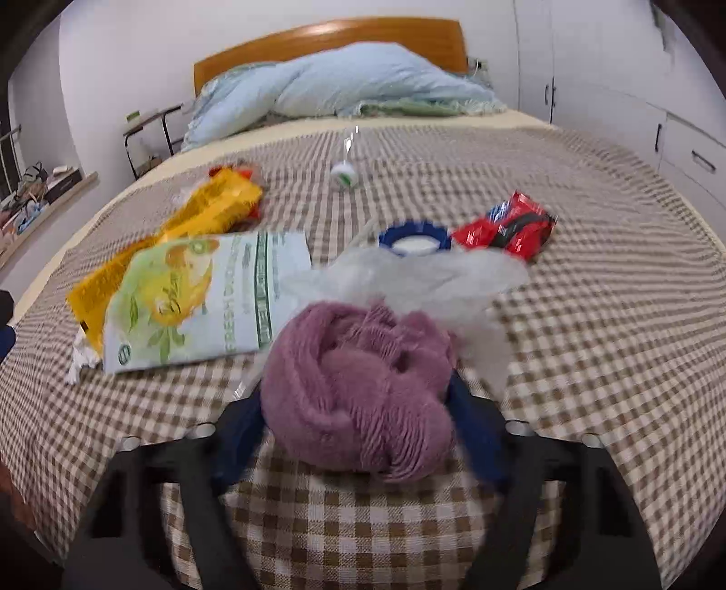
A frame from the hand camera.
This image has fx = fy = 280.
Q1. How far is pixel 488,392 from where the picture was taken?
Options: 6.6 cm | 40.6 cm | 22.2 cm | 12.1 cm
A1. 12.1 cm

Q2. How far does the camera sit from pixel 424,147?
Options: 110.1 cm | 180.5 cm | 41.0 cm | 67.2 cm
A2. 41.0 cm

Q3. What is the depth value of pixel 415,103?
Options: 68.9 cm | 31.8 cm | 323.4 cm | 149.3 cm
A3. 68.9 cm

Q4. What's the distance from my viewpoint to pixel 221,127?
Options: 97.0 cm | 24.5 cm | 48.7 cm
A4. 97.0 cm

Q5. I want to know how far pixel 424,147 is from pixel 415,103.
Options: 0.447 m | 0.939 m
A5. 0.447 m

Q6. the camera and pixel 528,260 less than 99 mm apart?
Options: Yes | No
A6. No

